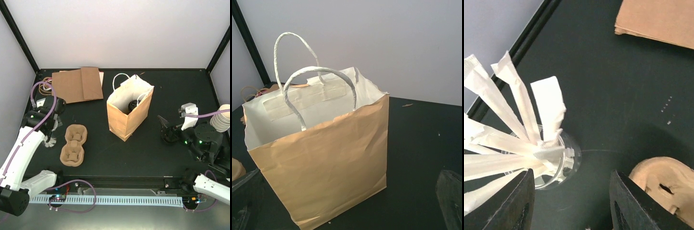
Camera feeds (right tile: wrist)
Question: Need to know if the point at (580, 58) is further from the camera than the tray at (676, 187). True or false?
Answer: True

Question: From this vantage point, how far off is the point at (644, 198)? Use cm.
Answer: 6.4 cm

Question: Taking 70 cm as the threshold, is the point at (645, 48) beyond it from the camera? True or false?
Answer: False

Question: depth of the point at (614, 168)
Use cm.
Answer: 28.6 cm

